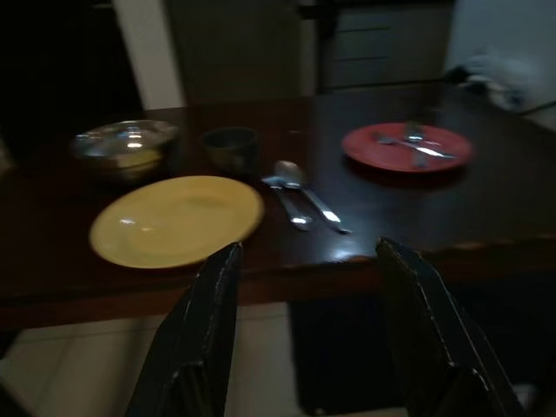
Query: camera to the spot at pixel [187, 301] distance pls
Tell me briefly.
Result: Estimated at 0.079 m.
Query: Find out if the spot at pixel [121, 221] is farther than 0.26 m from the camera
(Y/N)
Result: Y.
Query: i need the depth for the spot at pixel [376, 158]
Tell me briefly.
Result: Its depth is about 0.575 m.
Query: Say the depth of the spot at pixel [241, 172]. Tell me briefly.
Result: I'd estimate 0.553 m.
